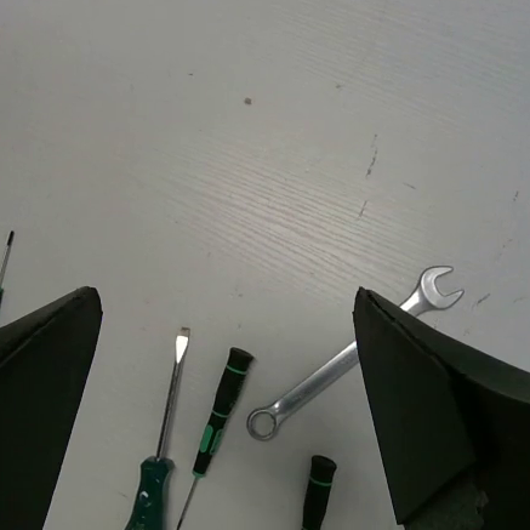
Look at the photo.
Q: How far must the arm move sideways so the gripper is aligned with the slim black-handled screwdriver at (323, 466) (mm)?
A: right: 61 mm
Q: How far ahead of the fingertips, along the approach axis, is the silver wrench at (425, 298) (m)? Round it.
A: 0.11 m
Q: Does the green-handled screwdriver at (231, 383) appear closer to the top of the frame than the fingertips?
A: no
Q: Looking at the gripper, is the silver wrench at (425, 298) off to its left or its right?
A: right
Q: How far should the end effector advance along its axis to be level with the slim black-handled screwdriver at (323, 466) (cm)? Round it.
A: 1 cm
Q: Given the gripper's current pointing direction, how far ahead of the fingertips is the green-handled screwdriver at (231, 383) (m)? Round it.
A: 0.06 m
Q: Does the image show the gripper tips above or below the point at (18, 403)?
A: above
